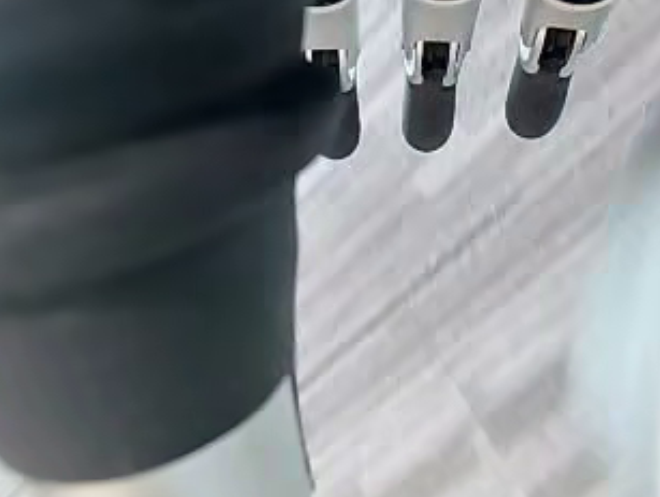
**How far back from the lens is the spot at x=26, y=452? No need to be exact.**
0.07 m

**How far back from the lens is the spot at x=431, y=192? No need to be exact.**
0.68 m

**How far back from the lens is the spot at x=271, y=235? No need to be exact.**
0.07 m

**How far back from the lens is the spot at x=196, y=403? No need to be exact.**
0.07 m

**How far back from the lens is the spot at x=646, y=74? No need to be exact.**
0.57 m

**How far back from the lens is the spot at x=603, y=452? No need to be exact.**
0.58 m

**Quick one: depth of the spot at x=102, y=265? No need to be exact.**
0.06 m

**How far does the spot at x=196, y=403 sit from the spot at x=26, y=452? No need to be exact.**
0.02 m

